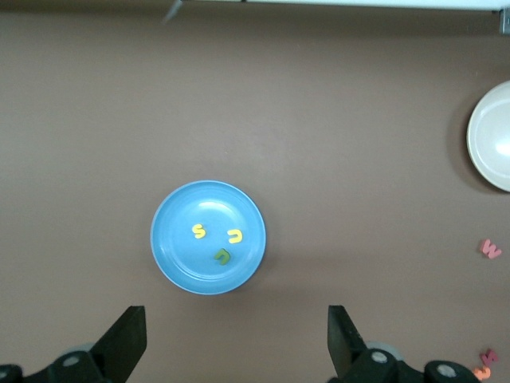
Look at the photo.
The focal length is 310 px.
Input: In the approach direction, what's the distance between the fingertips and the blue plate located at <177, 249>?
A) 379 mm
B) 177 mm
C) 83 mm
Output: A
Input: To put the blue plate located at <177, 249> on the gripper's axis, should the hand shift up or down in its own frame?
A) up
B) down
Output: B
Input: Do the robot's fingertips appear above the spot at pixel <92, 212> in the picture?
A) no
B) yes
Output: A
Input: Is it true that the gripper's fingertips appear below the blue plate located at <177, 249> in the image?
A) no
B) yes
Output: B
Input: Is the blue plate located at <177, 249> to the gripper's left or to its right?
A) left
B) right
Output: A
